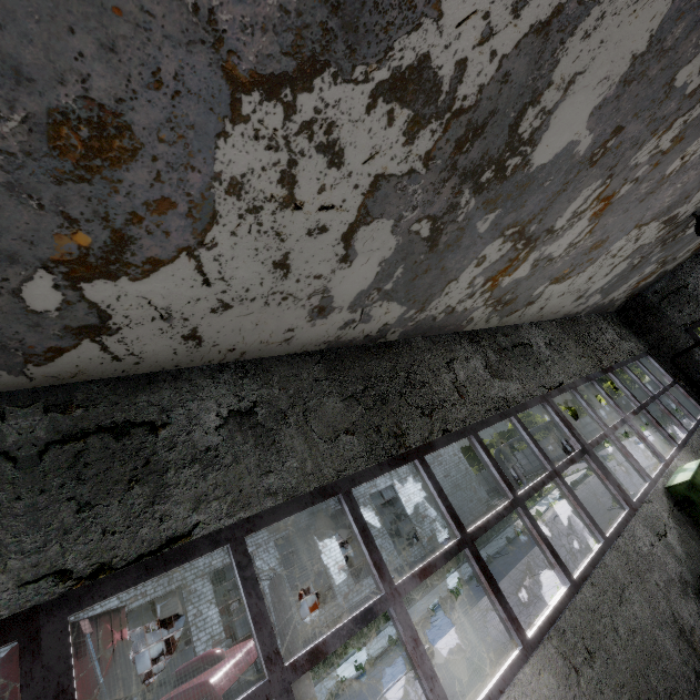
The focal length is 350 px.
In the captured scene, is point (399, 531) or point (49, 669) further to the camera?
point (399, 531)

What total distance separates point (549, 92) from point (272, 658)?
17.9ft

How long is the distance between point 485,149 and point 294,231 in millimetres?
2033

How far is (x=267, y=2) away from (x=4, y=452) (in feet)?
12.3

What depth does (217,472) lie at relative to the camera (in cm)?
357

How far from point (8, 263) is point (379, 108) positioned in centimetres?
275

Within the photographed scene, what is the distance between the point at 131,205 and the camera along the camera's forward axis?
2.38 m

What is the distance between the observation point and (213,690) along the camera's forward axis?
6.36m

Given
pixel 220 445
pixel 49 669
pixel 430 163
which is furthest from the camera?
pixel 220 445

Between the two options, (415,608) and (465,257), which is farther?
(415,608)

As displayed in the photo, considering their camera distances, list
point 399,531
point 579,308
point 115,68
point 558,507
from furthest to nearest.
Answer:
point 399,531
point 558,507
point 579,308
point 115,68

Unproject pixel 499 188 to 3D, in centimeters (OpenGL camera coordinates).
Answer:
(171, 185, -405)

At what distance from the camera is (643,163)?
512cm

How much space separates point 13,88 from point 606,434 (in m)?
9.70

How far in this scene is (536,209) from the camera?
15.7 feet

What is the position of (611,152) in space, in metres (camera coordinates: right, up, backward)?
(3.33, 2.51, -4.51)

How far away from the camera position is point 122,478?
3.17m

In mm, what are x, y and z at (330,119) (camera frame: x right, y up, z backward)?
(-143, 1633, -2517)

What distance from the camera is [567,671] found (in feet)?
12.8

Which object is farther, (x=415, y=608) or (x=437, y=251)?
(x=415, y=608)

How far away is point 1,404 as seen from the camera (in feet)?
10.2

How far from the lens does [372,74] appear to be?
240 centimetres

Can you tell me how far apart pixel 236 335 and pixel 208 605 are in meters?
24.4
